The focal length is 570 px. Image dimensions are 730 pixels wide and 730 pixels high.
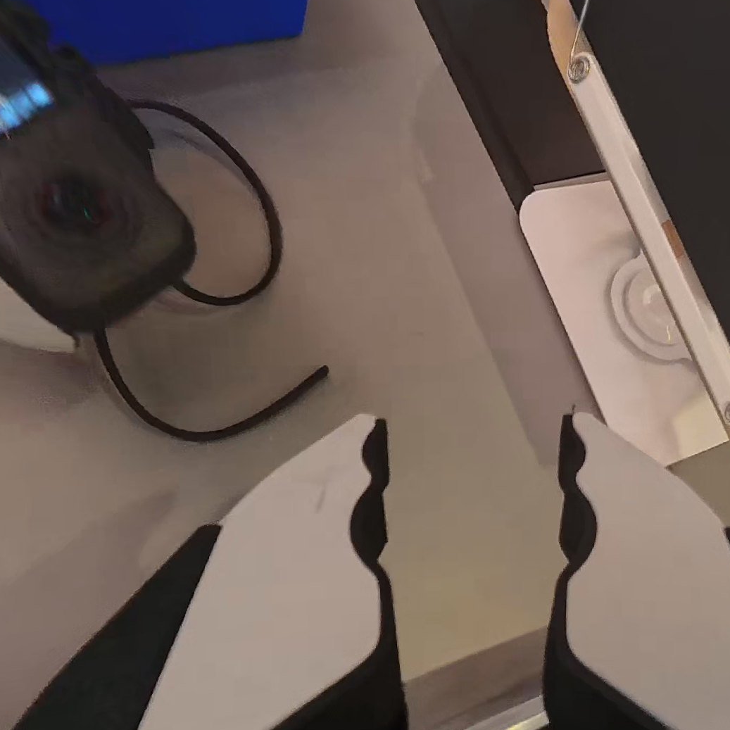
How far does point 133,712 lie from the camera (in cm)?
6.5

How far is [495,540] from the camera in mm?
330

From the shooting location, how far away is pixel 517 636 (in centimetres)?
30.7

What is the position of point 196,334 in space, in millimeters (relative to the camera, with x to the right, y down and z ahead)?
(-88, -12, 358)

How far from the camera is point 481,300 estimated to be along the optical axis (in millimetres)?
397

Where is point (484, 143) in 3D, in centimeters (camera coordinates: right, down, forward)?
(9.8, -16.1, 45.1)

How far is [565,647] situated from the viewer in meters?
0.063

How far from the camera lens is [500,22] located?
503 mm

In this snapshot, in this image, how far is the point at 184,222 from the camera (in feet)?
0.556

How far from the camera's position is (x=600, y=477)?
9.5 cm

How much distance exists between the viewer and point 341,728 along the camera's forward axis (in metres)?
0.064

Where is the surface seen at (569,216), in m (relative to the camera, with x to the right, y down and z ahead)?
(0.162, -0.110, 0.434)
